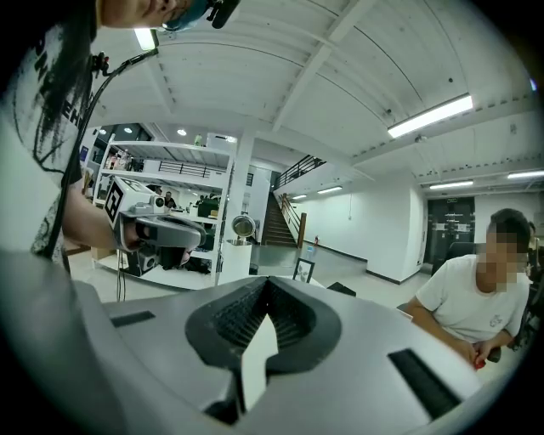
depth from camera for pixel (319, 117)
1761 mm
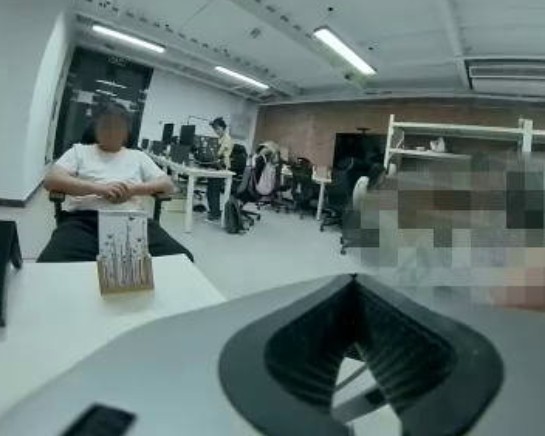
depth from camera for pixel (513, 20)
919 mm
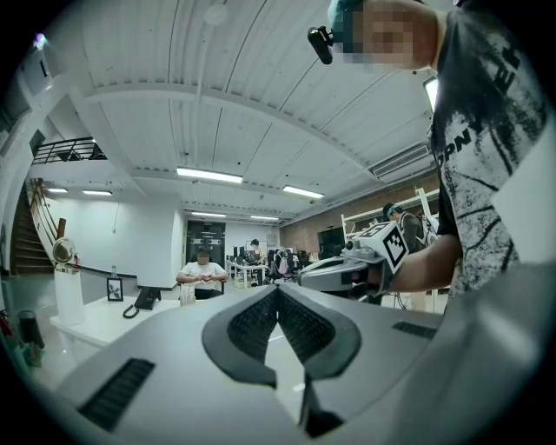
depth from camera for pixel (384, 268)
155 mm
